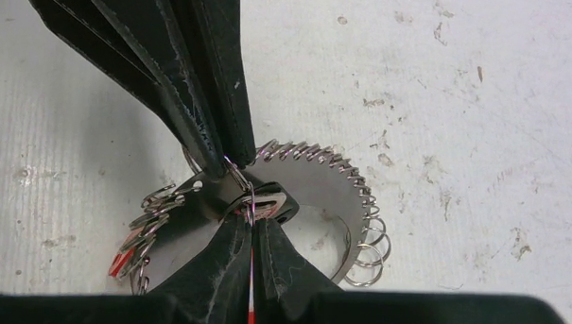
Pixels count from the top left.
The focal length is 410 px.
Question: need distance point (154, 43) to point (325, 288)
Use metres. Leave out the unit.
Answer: 0.067

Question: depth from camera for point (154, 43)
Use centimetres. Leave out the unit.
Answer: 9.5

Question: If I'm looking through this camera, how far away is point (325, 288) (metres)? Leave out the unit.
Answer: 0.083

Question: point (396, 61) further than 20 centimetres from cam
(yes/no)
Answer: yes

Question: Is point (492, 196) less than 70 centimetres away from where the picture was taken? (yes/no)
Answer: yes

